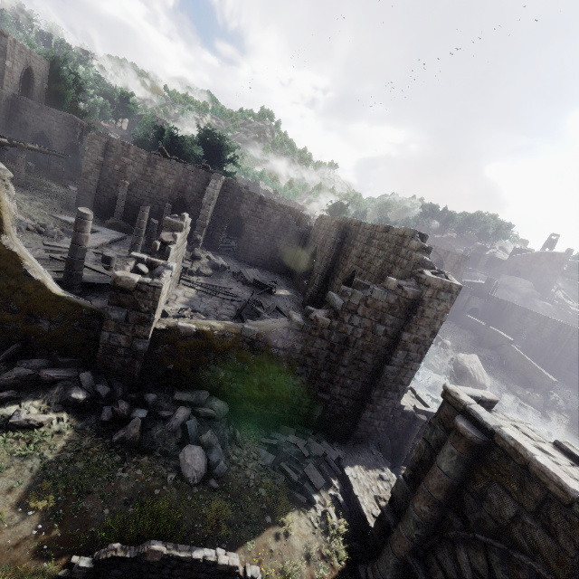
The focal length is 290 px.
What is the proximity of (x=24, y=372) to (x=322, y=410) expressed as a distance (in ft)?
31.1

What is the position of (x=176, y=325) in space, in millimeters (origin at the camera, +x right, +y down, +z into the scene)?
(-3708, 1177, 9531)

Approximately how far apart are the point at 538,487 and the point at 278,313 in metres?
13.9

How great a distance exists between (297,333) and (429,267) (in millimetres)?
5783

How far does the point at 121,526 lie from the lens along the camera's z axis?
19.7 feet

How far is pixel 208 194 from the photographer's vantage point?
73.2ft

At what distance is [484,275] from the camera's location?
74.1 m

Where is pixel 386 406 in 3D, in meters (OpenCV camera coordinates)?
(3.87, 4.67, 11.53)

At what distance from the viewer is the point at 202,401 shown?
9.83m

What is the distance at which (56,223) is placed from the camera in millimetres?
19391

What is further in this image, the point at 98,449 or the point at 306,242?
the point at 306,242

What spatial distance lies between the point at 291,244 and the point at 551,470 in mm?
25795

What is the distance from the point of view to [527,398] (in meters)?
30.0

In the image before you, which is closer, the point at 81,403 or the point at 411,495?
the point at 411,495

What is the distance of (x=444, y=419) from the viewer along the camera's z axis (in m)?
6.98

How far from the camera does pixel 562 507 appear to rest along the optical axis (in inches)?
187

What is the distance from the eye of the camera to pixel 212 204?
23.0 meters

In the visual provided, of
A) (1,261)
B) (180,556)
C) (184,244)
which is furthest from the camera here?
(184,244)

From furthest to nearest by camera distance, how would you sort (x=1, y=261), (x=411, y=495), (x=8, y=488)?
1. (x=1, y=261)
2. (x=411, y=495)
3. (x=8, y=488)

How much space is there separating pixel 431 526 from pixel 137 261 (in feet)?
34.6

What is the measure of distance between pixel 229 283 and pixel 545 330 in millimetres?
46263

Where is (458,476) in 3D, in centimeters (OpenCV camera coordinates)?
(363, 402, 622)

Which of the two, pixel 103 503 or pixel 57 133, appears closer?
pixel 103 503
